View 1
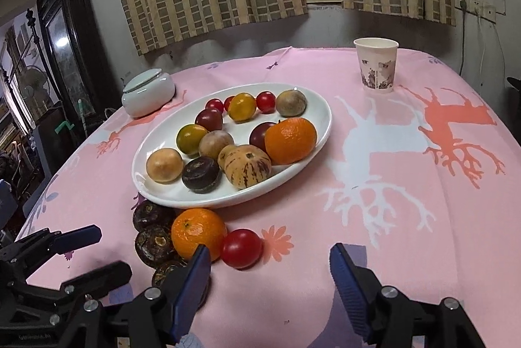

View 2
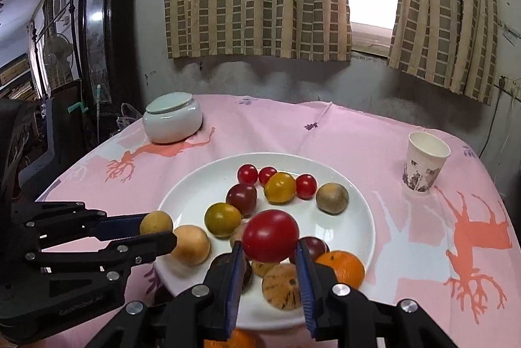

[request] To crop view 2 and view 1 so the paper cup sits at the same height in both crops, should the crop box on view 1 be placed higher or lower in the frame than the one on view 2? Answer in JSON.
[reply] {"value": "higher"}
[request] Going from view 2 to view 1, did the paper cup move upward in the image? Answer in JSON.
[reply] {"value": "yes"}
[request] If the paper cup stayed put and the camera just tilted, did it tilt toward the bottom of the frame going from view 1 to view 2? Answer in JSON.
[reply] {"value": "no"}
